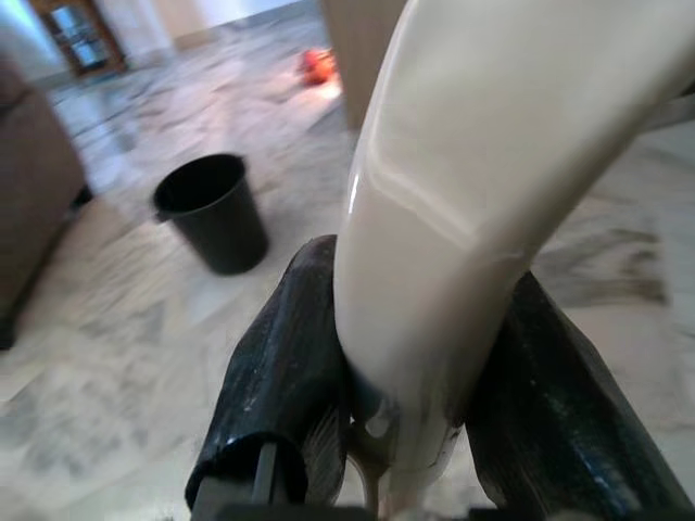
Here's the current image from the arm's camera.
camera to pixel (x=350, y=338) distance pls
6.4 cm
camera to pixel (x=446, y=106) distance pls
7.6 cm
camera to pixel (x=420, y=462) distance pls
8.2 cm
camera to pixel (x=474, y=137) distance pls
7.5 cm
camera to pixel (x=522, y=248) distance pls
8.0 cm
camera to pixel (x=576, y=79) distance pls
6.6 cm
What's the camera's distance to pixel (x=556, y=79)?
6.7 cm
